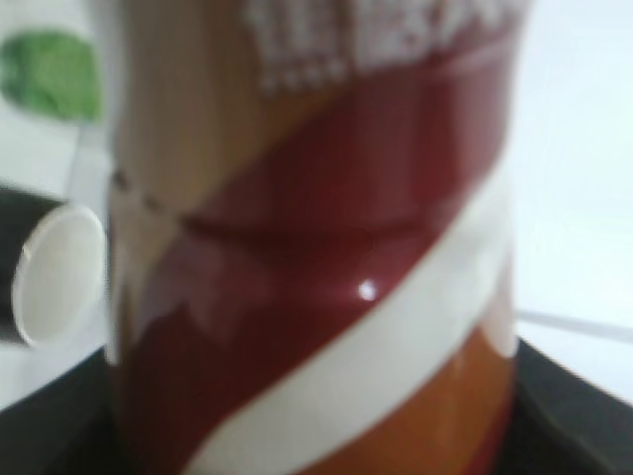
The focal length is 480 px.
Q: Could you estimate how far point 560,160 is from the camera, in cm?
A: 55.1 cm
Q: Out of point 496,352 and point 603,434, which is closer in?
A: point 603,434
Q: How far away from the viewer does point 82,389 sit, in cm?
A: 7.6 cm
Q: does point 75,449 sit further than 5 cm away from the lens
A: yes
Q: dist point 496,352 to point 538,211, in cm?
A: 52.1 cm
